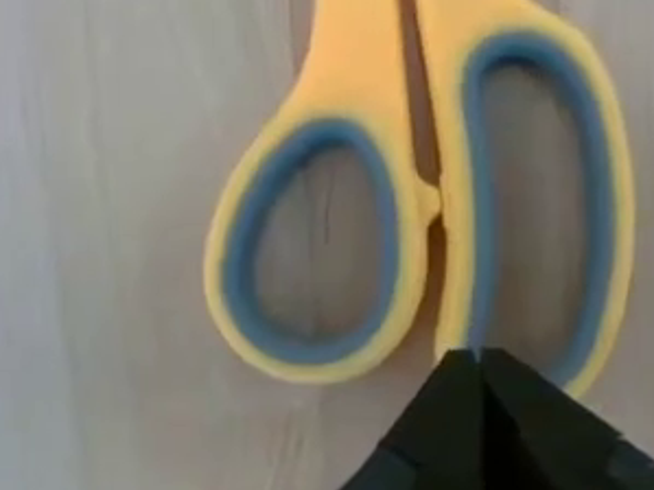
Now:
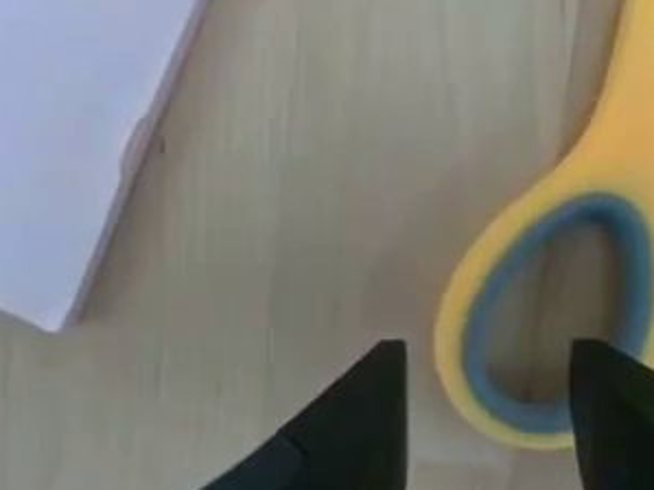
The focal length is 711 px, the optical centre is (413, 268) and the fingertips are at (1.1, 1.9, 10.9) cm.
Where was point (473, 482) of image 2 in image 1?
[285, 428]
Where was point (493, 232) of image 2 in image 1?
[236, 177]
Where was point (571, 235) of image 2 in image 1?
[323, 164]
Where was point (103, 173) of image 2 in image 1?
out of view
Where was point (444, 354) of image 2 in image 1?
[218, 311]
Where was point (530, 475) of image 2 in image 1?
[338, 413]
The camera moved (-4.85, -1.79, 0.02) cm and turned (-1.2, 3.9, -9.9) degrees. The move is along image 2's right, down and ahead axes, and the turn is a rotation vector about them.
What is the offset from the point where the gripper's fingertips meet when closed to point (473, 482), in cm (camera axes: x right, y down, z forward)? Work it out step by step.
Same point in image 1: (285, 428)
Lens distortion: small
With the camera's turn undone = (285, 428) rotated by (1.2, -3.9, 9.9) degrees = (210, 386)
Shift in x = 210 − 473 = -263 px
Pixels from centre = 210 − 413 = -203 px
Depth = (focal length × move right − pixels from centre × move ahead) ÷ shift = (711 × (-4.85) − (-203) × 0.02) ÷ (-263) = (-3448.35 − (-4.06)) ÷ (-263) = -3444.29 ÷ (-263) = 13.1 cm
Right of the camera = (x − centre x) × depth ÷ focal length = (473 − 413) × 13.1 ÷ 711 = 1.1 cm
Down from the camera = (y − centre y) × depth ÷ focal length = (482 − 268) × 13.1 ÷ 711 = 3.9 cm
Offset = (right, down, depth) − fingertips = (1.1, 3.9, 13.1) − (1.1, 1.9, 10.9) = (0.0, 2.0, 2.2) cm
Is that point where the fingertips would close? no
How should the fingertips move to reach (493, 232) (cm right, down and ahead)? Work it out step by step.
Same point in image 1: (236, 177)
Lens distortion: small
With the camera's turn undone = (236, 177) rotated by (1.2, -3.9, 9.9) degrees = (203, 126)
Shift in x = 203 − 493 = -290 px
Pixels from centre = 203 − 413 = -210 px
Depth = (focal length × move right − pixels from centre × move ahead) ÷ shift = (711 × (-4.85) − (-210) × 0.02) ÷ (-290) = (-3448.35 − (-4.2)) ÷ (-290) = -3444.15 ÷ (-290) = 11.9 cm
Right of the camera = (x − centre x) × depth ÷ focal length = (493 − 413) × 11.9 ÷ 711 = 1.3 cm
Down from the camera = (y − centre y) × depth ÷ focal length = (232 − 268) × 11.9 ÷ 711 = -0.6 cm
Offset = (right, down, depth) − fingertips = (1.3, -0.6, 11.9) − (1.1, 1.9, 10.9) = (0.2, -2.5, 1.0) cm
Is that point where the fingertips would close? no
